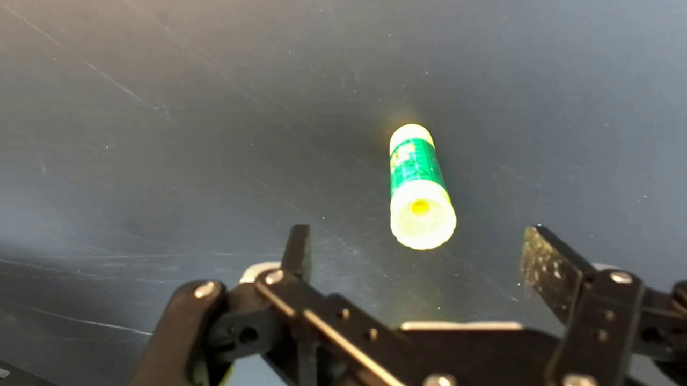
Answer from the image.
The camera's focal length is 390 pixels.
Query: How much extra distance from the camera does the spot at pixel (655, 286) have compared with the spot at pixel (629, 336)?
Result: 0.242 m
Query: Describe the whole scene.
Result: A dark surface with light scratches and specks fills the background. A short tube with a green middle and pale yellow ends lies on it, with one end facing the camera. The black jointed fingers of a gripper, with metal screws, reach in along the bottom of the view and are not holding the tube.
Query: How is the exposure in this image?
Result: The pale ends of the tube are overexposed and look washed out.
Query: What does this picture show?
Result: A small green and pale yellow tube that looks like a glue stick lies on a dark, scratched surface, with black gripper fingers in the foreground.
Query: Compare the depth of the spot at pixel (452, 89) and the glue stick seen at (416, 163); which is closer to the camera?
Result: The glue stick seen at (416, 163)
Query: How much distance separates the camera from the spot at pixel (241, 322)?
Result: 0.110 m
